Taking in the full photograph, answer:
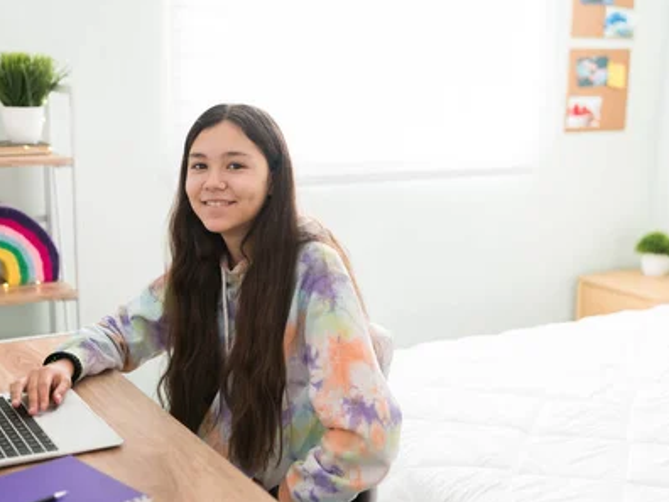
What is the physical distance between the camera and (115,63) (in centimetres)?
310

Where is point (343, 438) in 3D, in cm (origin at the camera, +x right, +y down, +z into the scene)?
(1, 28, 156)

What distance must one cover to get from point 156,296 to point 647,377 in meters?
1.36

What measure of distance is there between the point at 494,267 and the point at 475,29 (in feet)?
2.86

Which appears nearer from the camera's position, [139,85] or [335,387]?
[335,387]

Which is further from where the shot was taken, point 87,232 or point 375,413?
point 87,232

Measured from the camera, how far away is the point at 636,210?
424 cm

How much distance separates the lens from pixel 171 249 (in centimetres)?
191

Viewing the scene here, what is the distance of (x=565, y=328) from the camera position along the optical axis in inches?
123

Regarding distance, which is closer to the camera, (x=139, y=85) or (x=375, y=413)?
(x=375, y=413)

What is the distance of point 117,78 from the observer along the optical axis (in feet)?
10.2

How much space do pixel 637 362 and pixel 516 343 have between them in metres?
0.34

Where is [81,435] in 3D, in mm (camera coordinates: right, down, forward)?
(-371, 270, 1547)

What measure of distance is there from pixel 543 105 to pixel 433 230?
64cm

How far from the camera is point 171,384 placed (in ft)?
6.09

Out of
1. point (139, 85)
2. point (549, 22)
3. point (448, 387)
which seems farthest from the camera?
point (549, 22)

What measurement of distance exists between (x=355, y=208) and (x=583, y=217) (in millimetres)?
1036

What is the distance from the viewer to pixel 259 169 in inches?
69.1

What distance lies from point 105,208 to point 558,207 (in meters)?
1.77

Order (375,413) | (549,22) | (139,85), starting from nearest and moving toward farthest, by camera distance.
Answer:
(375,413) → (139,85) → (549,22)

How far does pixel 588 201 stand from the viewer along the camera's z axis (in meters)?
4.12

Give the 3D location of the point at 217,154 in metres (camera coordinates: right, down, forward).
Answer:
(-0.19, -0.16, 1.75)

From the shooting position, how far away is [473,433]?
90.1 inches
